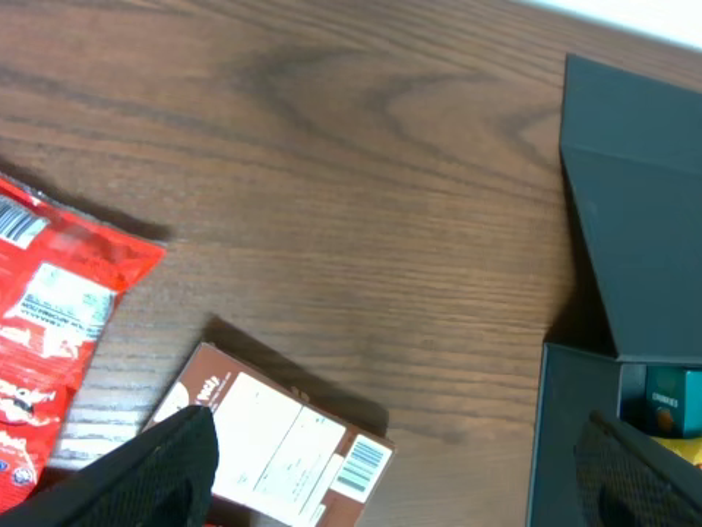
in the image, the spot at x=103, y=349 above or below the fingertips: above
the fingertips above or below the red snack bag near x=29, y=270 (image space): below
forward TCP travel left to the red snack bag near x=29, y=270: 5.9 inches
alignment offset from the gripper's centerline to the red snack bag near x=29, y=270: left 7.5 inches, then down 1.6 inches
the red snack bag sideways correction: left 7.5 inches
